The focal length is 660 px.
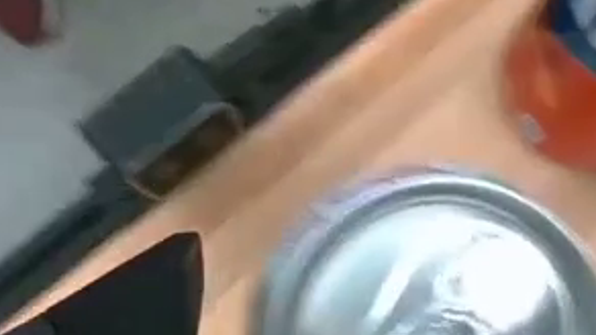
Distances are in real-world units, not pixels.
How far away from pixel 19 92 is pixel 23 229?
239 millimetres

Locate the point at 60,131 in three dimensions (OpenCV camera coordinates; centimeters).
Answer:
(-40.7, -6.3, 118.3)

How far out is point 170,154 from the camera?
0.739 feet

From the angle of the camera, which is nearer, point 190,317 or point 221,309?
point 190,317

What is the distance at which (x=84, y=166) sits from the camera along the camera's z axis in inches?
46.14

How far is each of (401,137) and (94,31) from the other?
3.580 feet

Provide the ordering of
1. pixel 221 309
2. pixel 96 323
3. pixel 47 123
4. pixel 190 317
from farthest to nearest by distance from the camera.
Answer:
1. pixel 47 123
2. pixel 221 309
3. pixel 190 317
4. pixel 96 323

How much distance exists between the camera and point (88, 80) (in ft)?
3.95

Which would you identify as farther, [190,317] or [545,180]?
[545,180]

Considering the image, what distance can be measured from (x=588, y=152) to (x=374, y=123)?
8.1cm

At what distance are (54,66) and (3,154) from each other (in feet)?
0.57

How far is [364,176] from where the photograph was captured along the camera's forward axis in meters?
0.23

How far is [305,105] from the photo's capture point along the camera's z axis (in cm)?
27.6

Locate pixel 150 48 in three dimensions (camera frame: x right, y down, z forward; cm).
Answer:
(-26.2, -21.6, 121.5)

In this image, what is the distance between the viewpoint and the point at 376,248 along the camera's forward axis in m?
0.17

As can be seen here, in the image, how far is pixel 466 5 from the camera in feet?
0.92

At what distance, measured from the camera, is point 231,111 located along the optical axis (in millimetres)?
231

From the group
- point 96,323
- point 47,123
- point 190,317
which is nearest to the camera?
point 96,323

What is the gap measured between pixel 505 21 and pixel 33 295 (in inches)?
8.25

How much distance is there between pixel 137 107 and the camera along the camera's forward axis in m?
0.22

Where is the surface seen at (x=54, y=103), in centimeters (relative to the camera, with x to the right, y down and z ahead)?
(-42.1, -11.3, 119.3)

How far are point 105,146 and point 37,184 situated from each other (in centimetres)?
102.0

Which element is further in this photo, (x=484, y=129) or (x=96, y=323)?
(x=484, y=129)
